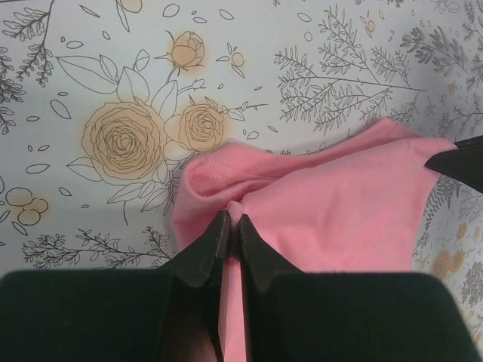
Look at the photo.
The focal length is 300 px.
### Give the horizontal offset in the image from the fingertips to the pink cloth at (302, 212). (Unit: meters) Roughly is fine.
right: 0.04

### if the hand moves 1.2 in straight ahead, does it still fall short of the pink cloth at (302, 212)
nope

